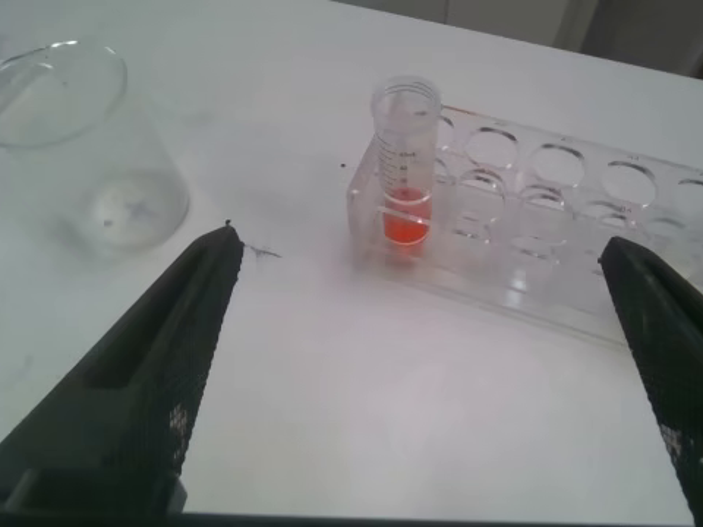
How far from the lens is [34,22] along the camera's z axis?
1.449 ft

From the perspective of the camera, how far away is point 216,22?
42.4 centimetres

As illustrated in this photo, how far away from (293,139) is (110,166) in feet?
0.435

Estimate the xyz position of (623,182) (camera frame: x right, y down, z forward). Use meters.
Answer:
(0.145, -0.043, 0.244)

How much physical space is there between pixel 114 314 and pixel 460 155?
0.227 meters

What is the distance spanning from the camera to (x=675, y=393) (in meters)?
0.087

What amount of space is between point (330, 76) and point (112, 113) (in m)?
0.189

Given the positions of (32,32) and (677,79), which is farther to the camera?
(32,32)

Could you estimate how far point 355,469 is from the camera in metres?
0.248

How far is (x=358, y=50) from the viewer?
0.397 meters

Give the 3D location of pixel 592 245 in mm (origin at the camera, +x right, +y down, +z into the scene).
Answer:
(121, -9, 231)

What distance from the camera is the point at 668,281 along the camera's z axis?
97 millimetres

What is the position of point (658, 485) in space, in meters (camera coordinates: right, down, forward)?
(0.158, 0.115, 0.232)

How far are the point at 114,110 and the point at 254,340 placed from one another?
142 mm

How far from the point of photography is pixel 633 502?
0.230 meters

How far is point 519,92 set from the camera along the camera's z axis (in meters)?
0.366

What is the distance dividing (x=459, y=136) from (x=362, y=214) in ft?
0.227

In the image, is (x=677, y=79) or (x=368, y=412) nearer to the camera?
(x=368, y=412)

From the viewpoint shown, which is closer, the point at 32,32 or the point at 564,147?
the point at 564,147

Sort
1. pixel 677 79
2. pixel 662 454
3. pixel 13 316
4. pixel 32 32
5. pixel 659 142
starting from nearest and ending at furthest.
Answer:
pixel 662 454
pixel 13 316
pixel 659 142
pixel 677 79
pixel 32 32

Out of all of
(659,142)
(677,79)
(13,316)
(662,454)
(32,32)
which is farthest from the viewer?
(32,32)

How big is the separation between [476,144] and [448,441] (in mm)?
163

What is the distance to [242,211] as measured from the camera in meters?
0.329
